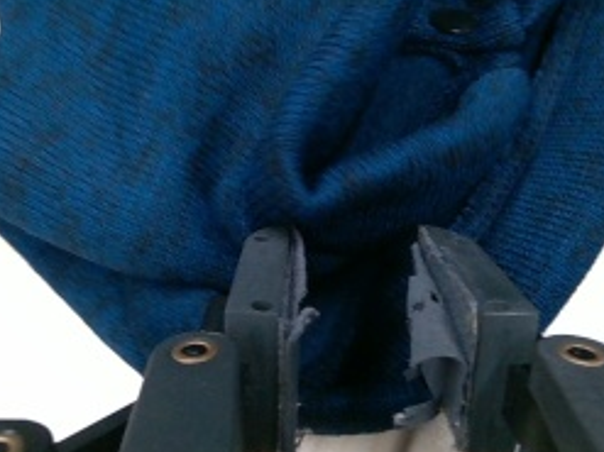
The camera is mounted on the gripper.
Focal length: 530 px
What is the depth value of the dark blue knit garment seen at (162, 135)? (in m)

0.124m.

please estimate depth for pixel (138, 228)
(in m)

0.104m.

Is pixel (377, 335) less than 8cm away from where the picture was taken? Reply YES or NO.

NO.

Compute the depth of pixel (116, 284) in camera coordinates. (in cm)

11.3cm.

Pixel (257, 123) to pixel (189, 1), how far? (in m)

0.042m.

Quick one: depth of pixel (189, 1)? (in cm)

12.8cm.

